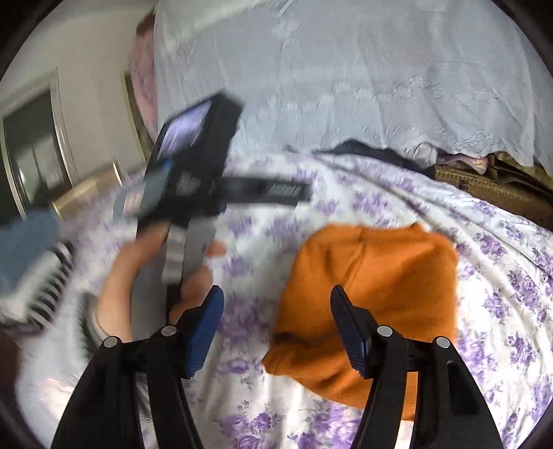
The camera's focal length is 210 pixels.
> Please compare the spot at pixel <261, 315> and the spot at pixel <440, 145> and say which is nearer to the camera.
the spot at pixel <261, 315>
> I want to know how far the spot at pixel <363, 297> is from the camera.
17.6 centimeters
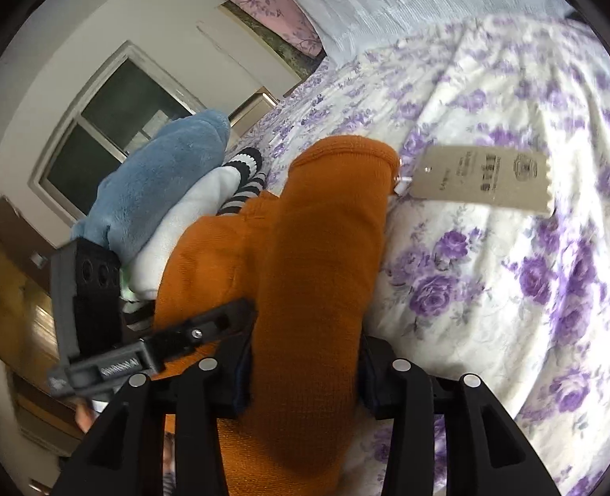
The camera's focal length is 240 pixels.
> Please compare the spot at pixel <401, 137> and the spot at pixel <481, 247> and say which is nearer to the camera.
the spot at pixel <481, 247>
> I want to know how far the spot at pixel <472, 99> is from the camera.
17.6 centimeters
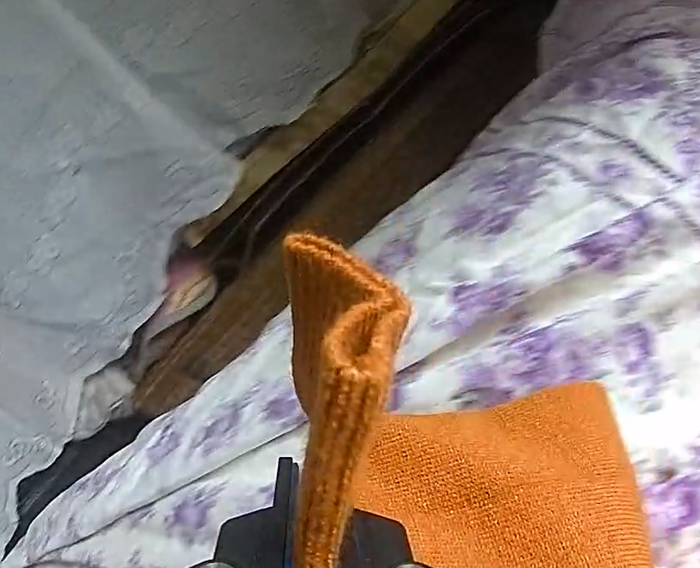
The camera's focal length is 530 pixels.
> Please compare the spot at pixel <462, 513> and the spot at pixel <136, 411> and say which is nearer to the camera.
the spot at pixel <462, 513>
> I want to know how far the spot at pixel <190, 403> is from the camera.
39.8 centimeters
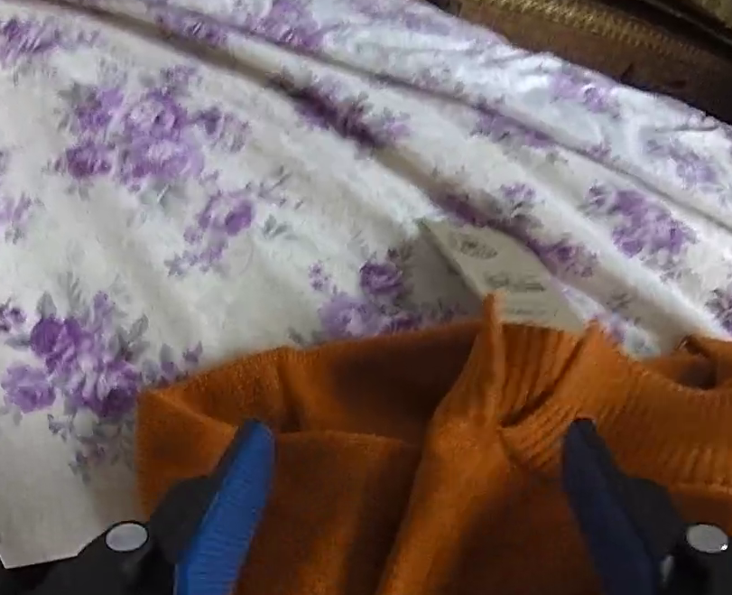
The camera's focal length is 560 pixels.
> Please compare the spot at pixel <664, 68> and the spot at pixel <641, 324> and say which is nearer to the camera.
the spot at pixel <641, 324>
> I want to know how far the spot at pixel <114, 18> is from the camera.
22.5 centimeters
